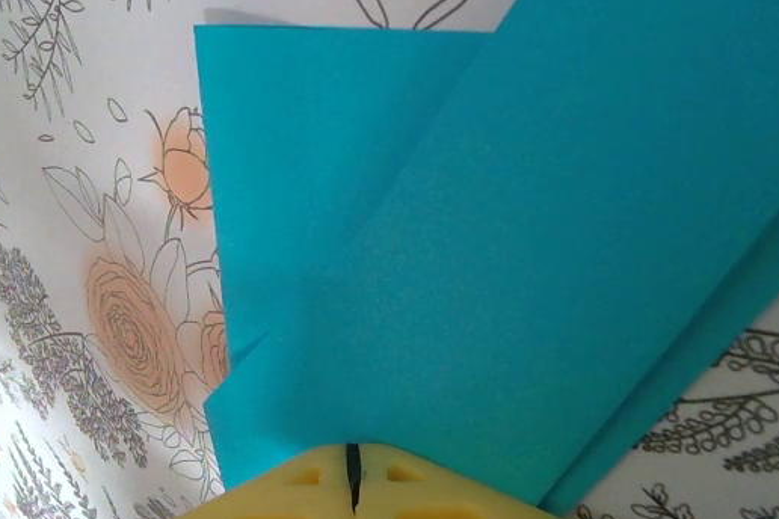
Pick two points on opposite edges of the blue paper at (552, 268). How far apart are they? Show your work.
Physical size ≈ 3.2 cm
Edge pixels: (411, 162), (661, 351)
Size in pixels = sqrt((661 - 411)^2 + (351 - 162)^2) = 313 px
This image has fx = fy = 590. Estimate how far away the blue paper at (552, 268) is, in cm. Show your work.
Distance from the camera = focal length * physical size / size in pixels = 590 * 3.2 / 313 = 6.0 cm
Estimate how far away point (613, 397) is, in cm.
6.0
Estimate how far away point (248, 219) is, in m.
0.09
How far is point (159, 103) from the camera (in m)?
0.10
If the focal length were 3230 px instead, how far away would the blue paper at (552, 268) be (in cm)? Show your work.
Distance from the camera = focal length * physical size / size in pixels = 3230 * 3.2 / 313 = 33.0 cm
